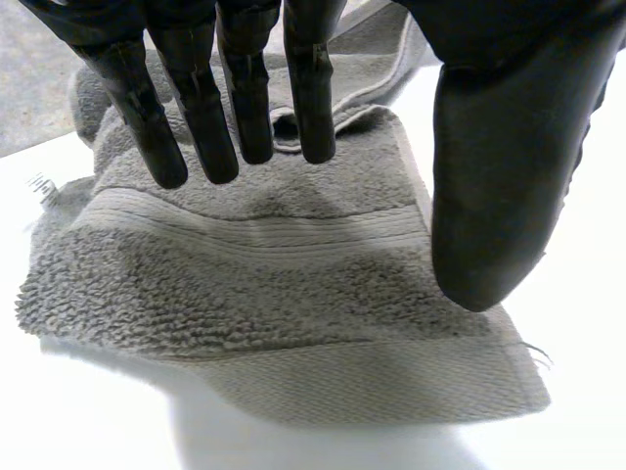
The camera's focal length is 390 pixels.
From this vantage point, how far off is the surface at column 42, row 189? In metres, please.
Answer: The depth is 0.268 metres.
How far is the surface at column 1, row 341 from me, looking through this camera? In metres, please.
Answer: That's 0.171 metres.
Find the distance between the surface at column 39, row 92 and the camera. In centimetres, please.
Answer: Maybe 60.7 centimetres.
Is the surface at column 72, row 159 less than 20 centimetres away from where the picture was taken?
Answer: No
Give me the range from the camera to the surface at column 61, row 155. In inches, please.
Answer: The depth is 20.9 inches.
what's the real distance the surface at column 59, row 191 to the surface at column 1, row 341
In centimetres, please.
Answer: Close to 15.8 centimetres.
